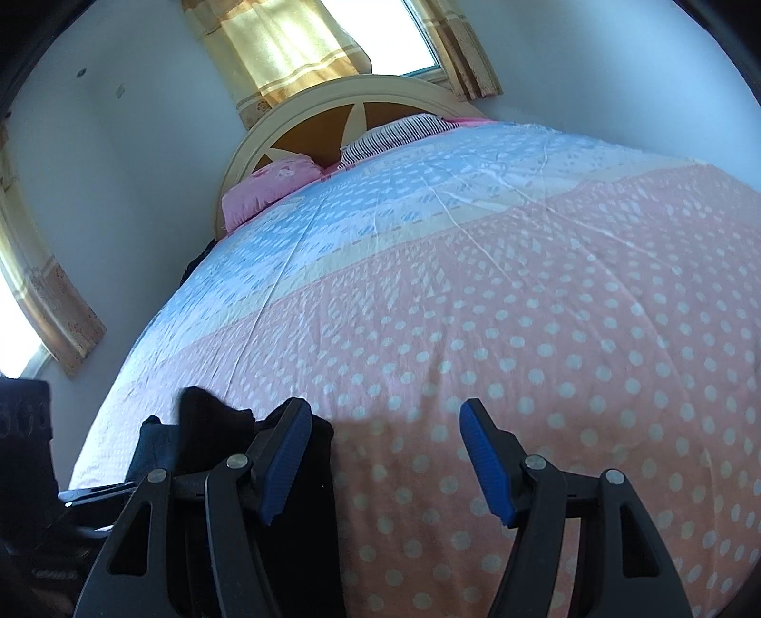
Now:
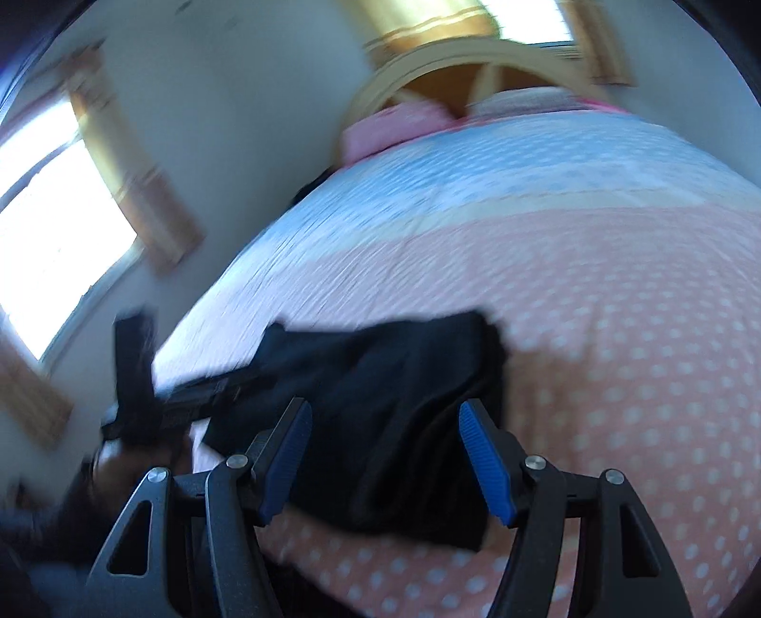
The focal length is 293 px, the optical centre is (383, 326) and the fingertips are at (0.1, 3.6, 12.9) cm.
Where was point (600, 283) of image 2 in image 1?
[447, 315]
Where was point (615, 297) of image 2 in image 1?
[465, 326]
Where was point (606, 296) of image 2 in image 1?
[453, 330]
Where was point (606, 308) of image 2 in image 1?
[452, 345]
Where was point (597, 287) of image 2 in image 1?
[443, 321]
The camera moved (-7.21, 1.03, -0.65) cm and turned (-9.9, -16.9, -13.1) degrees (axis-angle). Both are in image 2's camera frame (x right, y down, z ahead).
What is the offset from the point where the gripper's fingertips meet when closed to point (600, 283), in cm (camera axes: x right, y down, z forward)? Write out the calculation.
Match in image 1: (447, 315)
Lens distortion: too large to triangulate
Estimated depth ≈ 20.3 cm
Right of the camera ≈ 19.1 cm
Down from the camera ≈ -3.8 cm
Offset = (right, down, depth) − fingertips = (19.1, -3.8, 20.3) − (0.1, 3.6, 12.9) = (19.0, -7.4, 7.4) cm
Between the fingers? no
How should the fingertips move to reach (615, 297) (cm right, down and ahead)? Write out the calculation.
Match in image 1: (465, 326)
Lens distortion: too large to triangulate
Estimated depth ≈ 18.5 cm
Right of the camera ≈ 19.2 cm
Down from the camera ≈ -2.4 cm
Offset = (right, down, depth) − fingertips = (19.2, -2.4, 18.5) − (0.1, 3.6, 12.9) = (19.1, -6.0, 5.6) cm
Between the fingers? no
